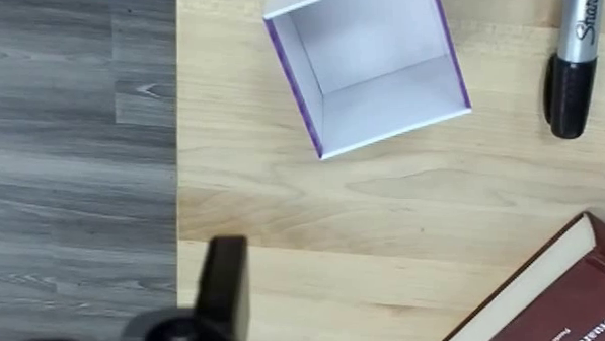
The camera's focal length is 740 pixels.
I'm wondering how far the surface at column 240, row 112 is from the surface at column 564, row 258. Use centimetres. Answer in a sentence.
From the surface at column 564, row 258 to the surface at column 240, row 112 it is 22.9 centimetres.
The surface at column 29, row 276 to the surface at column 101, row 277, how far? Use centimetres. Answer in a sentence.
The direct distance between the surface at column 29, row 276 and the surface at column 101, row 277 works out to 16.0 centimetres.
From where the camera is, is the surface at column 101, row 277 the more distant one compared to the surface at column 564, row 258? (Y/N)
Y
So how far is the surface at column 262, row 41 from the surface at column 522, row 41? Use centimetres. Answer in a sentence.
The estimated distance from the surface at column 522, row 41 to the surface at column 262, row 41 is 15.2 centimetres.
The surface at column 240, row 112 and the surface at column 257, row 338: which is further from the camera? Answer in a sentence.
In terms of distance to the camera, between the surface at column 240, row 112 and the surface at column 257, row 338 the larger belongs to the surface at column 257, row 338.
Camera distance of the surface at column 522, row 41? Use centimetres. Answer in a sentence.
The surface at column 522, row 41 appears at a camera distance of 43.6 centimetres.
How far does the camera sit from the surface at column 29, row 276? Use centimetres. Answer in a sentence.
The distance between the camera and the surface at column 29, row 276 comes out to 165.7 centimetres.
